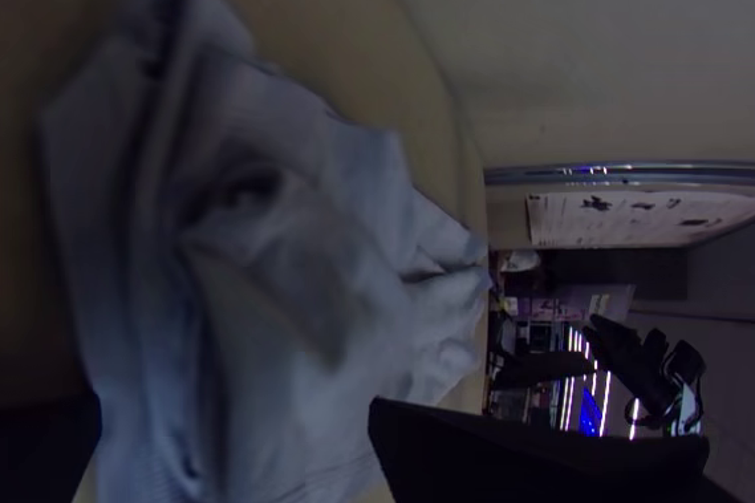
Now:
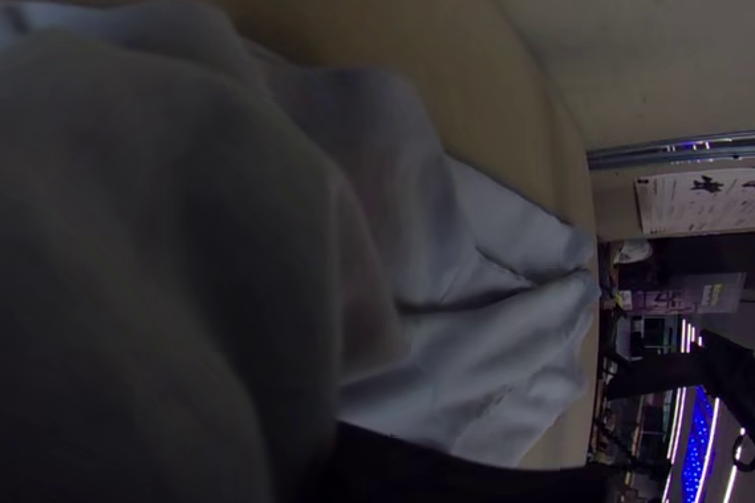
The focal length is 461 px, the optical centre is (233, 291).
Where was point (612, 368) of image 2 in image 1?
[499, 362]
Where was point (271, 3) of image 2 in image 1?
[321, 64]
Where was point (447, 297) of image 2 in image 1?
[403, 264]
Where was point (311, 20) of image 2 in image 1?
[337, 76]
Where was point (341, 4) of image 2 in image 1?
[350, 64]
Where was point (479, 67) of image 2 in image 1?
[415, 104]
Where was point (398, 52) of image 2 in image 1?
[374, 97]
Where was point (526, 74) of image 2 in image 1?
[444, 107]
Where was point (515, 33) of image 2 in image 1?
[439, 72]
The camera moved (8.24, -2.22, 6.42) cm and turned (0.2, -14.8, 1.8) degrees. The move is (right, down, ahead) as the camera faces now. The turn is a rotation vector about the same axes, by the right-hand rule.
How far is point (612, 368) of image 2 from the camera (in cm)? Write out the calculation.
In image 1: (499, 362)
Lens distortion: too large to triangulate
Estimated depth: about 103.3 cm
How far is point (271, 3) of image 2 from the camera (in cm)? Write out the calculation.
In image 1: (321, 64)
Lens distortion: too large to triangulate
Estimated depth: about 13.2 cm
